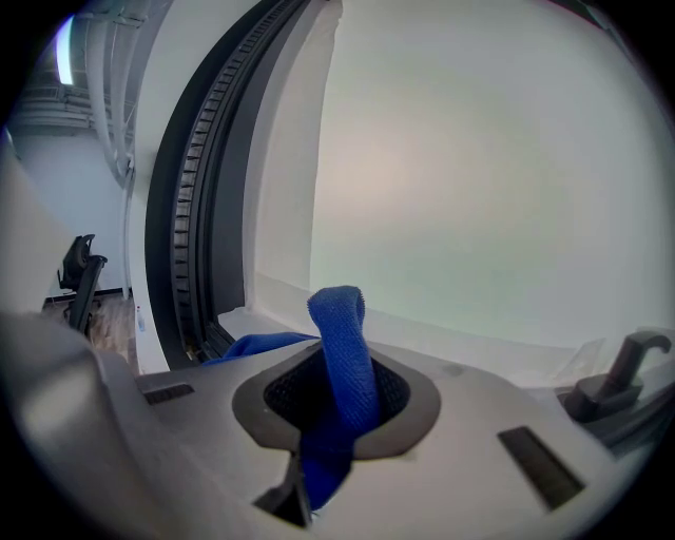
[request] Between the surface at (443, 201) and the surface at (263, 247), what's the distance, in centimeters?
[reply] 16.9 centimeters
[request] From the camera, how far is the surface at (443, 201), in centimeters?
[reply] 8.7 centimeters
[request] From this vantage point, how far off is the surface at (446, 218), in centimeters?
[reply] 8.7 centimeters
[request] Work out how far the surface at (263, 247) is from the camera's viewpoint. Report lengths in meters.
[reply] 0.163 meters
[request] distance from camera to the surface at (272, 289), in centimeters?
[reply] 16.1 centimeters
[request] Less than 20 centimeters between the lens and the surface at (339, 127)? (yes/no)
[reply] yes
